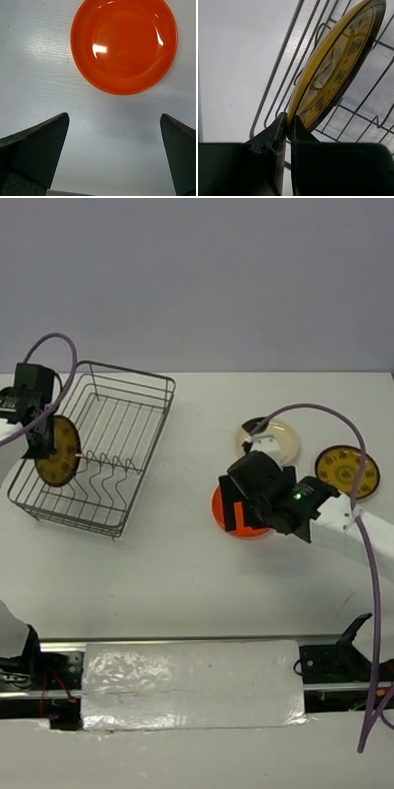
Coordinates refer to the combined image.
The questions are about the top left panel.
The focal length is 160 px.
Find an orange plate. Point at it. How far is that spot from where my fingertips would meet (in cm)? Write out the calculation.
Where the fingertips would meet: pixel (112, 119), depth ≈ 14.9 cm
Orange plate: pixel (123, 45), depth ≈ 24.1 cm
Ahead = object depth - fingertip depth = 24.1 - 14.9 = 9.2 cm
Right of the fingertips ≈ 1.4 cm
Down from the fingertips ≈ -10.1 cm
Straight-line distance = √(ahead² + right² + down²) = √(9.2² + 1.4² + (-10.1)²) = 13.7 cm
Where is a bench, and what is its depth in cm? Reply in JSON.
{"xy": [35, 81], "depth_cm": 25.6}
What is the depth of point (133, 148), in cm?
28.1
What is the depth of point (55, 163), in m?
0.122
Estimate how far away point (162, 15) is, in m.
0.225
